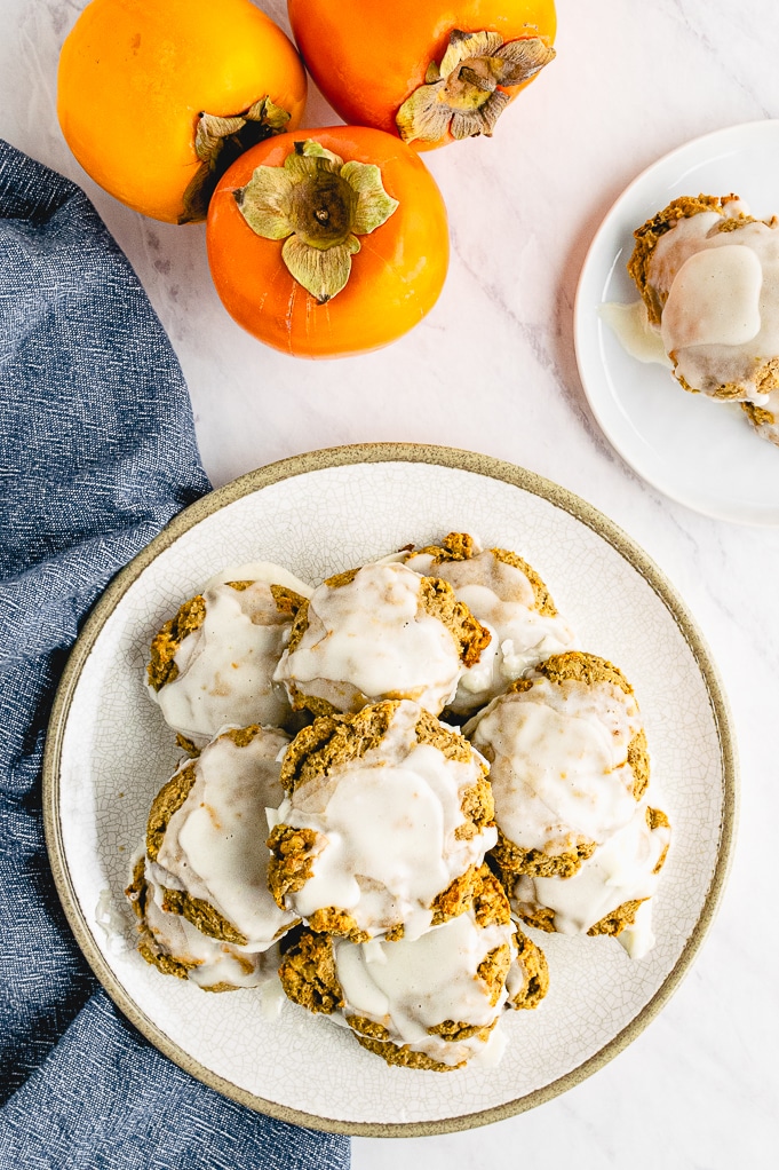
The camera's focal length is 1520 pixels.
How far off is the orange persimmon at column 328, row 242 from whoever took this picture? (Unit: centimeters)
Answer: 46.4 centimeters
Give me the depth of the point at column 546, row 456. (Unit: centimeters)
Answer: 54.4 centimeters
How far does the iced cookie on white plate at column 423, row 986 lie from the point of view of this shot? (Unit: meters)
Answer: 0.461 meters
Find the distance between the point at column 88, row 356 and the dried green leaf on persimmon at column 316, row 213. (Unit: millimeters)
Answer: 100 millimeters
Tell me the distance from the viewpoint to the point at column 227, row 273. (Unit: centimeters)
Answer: 47.1 centimeters
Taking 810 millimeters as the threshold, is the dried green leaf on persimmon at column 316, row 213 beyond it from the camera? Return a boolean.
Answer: false
